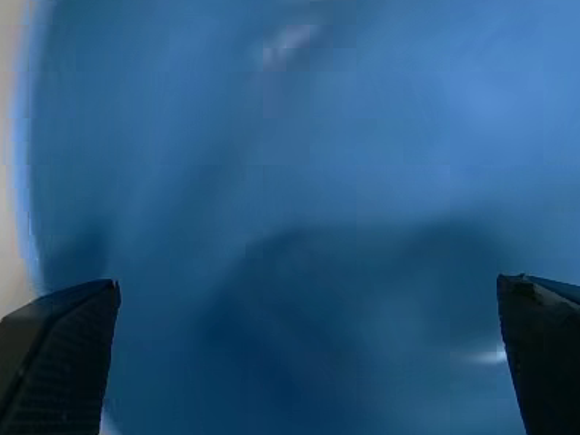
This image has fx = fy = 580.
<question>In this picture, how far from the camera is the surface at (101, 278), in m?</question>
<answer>The depth is 0.098 meters.</answer>
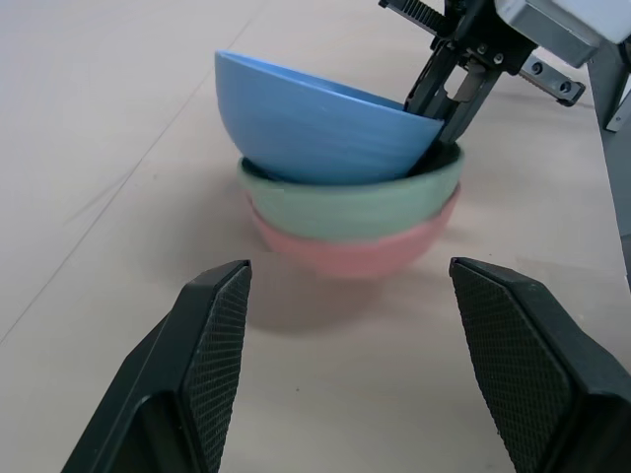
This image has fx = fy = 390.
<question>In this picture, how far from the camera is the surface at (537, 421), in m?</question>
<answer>The depth is 0.064 meters.</answer>
